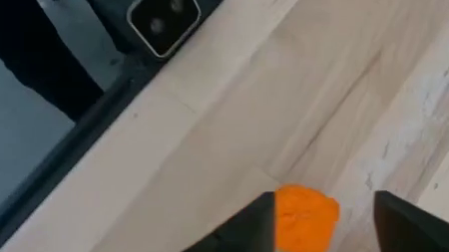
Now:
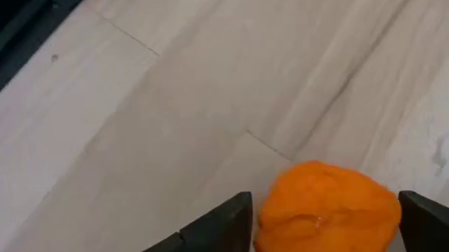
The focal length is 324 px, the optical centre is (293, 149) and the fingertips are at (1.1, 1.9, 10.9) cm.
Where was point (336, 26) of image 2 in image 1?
[311, 99]
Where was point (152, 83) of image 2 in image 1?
[197, 133]
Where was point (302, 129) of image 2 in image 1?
[288, 163]
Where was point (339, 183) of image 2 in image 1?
[307, 195]
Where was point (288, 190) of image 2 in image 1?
[279, 200]
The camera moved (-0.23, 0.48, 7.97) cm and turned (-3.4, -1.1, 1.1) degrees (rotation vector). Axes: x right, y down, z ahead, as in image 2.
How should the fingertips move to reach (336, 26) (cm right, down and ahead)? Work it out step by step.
Same point in image 1: (311, 99)
Lens distortion: small
Corrected for the turn = (311, 99) rotated by (3.4, 1.1, -1.1) degrees = (316, 79)
Disparity in y = 79 - 26 = 53 px
Pixels from centre = 79 - 149 = -70 px
Depth = (focal length * move down - pixels from centre * move ahead) / disparity = (324 * 0.48 - (-70) * 7.97) / 53 = (155.52 - (-557.9)) / 53 = 713.42 / 53 = 13.5 cm
Right of the camera = (x - centre x) * depth / focal length = (336 - 293) * 13.5 / 324 = 1.8 cm
Down from the camera = (y - centre y) * depth / focal length = (26 - 149) * 13.5 / 324 = -5.1 cm
From the fingertips = (right, down, depth) - fingertips = (1.8, -5.1, 13.5) - (1.1, 1.9, 10.9) = (0.7, -7.0, 2.6) cm
Is that point where the fingertips would close? no
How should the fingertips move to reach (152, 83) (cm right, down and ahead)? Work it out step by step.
Same point in image 1: (197, 133)
Lens distortion: small
Corrected for the turn = (197, 133) rotated by (3.4, 1.1, -1.1) degrees = (203, 116)
Disparity in x = 203 - 152 = 51 px
Pixels from centre = 203 - 293 = -90 px
Depth = (focal length * move right - pixels from centre * move ahead) / disparity = (324 * (-0.23) - (-90) * 7.97) / 51 = (-74.52 - (-717.3)) / 51 = 642.78 / 51 = 12.6 cm
Right of the camera = (x - centre x) * depth / focal length = (152 - 293) * 12.6 / 324 = -5.5 cm
Down from the camera = (y - centre y) * depth / focal length = (83 - 149) * 12.6 / 324 = -2.6 cm
From the fingertips = (right, down, depth) - fingertips = (-5.5, -2.6, 12.6) - (1.1, 1.9, 10.9) = (-6.6, -4.5, 1.7) cm
Is that point where the fingertips would close? no
